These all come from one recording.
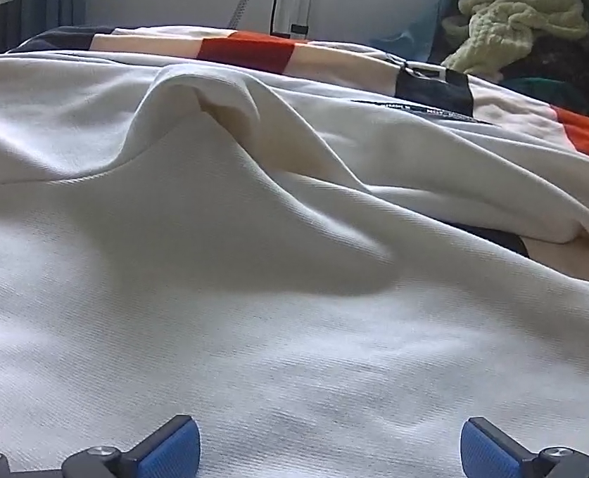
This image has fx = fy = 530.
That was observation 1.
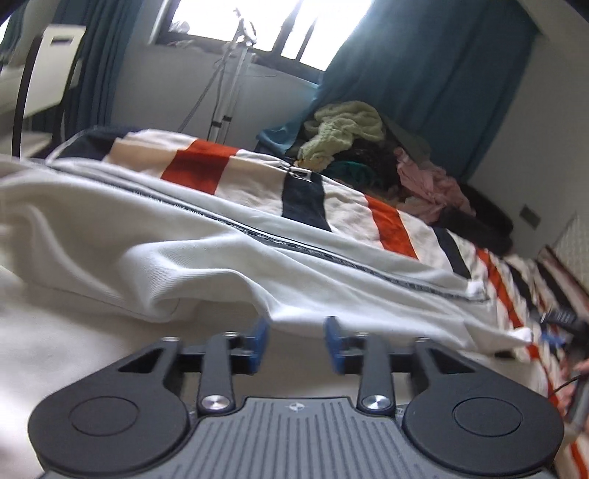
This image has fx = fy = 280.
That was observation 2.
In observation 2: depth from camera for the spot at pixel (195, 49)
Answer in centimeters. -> 114.4 cm.
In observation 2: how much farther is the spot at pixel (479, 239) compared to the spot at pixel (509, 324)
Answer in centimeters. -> 76.6 cm behind.
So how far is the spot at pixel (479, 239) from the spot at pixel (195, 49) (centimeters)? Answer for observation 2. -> It comes to 189.5 cm.
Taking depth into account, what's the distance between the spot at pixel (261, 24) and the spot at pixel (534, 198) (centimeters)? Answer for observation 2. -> Close to 212.9 cm.
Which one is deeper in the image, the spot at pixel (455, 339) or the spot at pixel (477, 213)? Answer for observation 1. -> The spot at pixel (477, 213).
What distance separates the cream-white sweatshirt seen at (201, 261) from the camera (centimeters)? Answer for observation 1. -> 24.6 cm, roughly.
